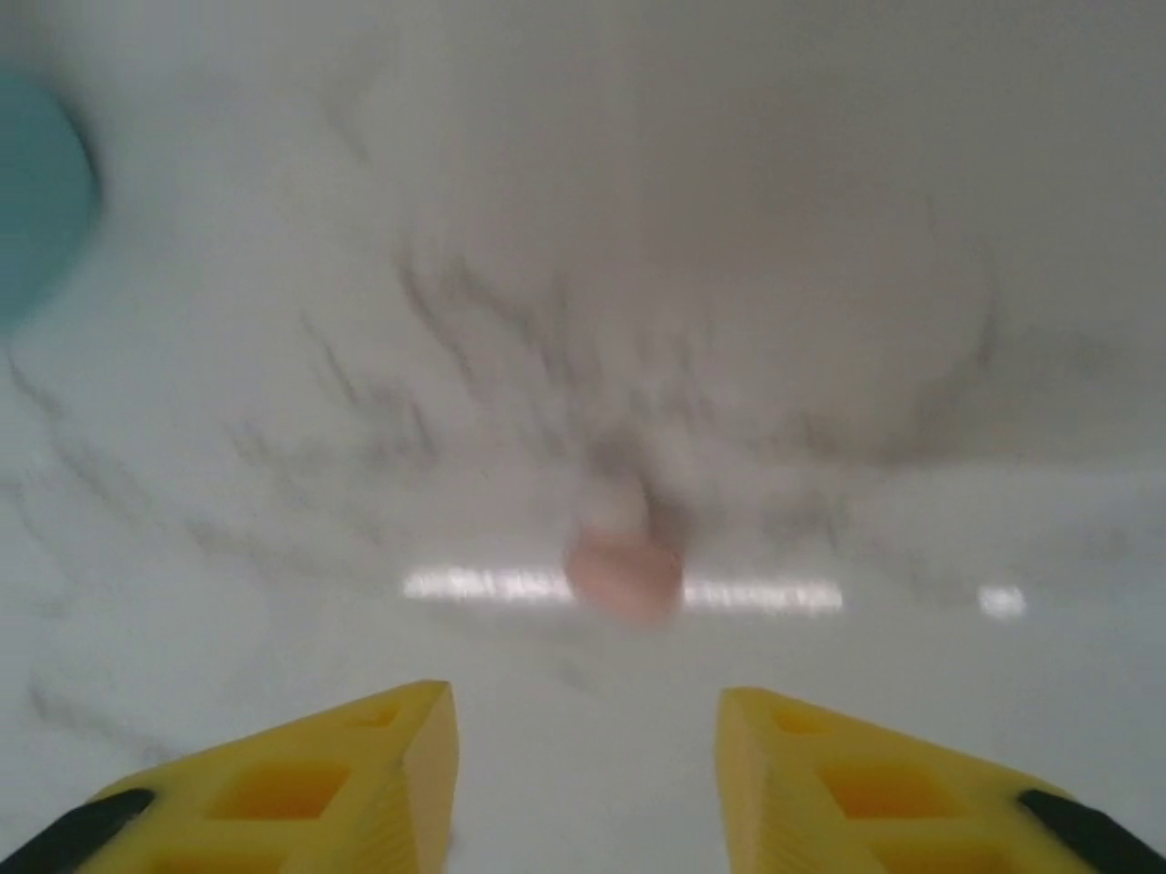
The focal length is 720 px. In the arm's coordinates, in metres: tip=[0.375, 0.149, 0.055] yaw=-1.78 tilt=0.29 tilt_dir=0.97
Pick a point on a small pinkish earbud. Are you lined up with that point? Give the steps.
Small pinkish earbud: at (623, 574)
Spot straight below the gripper: (638, 589)
Error right in the picture ~ -0.003 m
Error up in the picture ~ 0.003 m
Picture right, in the arm's axes = (cos(yaw), sin(yaw)) = (cos(-1.78), sin(-1.78)) = (-0.208, -0.978)
Picture up, in the arm's axes = (-sin(yaw), cos(yaw)) = (0.978, -0.208)
Move = error right * picture right + error up * picture up = -0.003 * (-0.208, -0.978) + 0.003 * (0.978, -0.208) = (0.004, 0.002) m
Target = tip + move = (0.375, 0.149) + (0.004, 0.002) = (0.379, 0.151) m
Distance to move = sqrt(0.004**2 + 0.002**2) = 0.004 m
Lined up (within 0.02 m)? 0.004 < 0.02, so yes
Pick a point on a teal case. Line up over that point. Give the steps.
Teal case: at (28, 201)
Spot straight below the gripper: (638, 589)
Error right in the picture ~ -0.102 m
Error up in the picture ~ 0.063 m
Picture right, in the arm's axes = (cos(yaw), sin(yaw)) = (cos(-1.78), sin(-1.78)) = (-0.208, -0.978)
Picture up, in the arm's axes = (-sin(yaw), cos(yaw)) = (0.978, -0.208)
Move = error right * picture right + error up * picture up = -0.102 * (-0.208, -0.978) + 0.063 * (0.978, -0.208) = (0.083, 0.087) m
Target = tip + move = (0.375, 0.149) + (0.083, 0.087) = (0.458, 0.236) m
Distance to move = sqrt(0.083**2 + 0.087**2) = 0.120 m
Lined up before moving (within 0.02 m)? 0.120 >= 0.02, so no
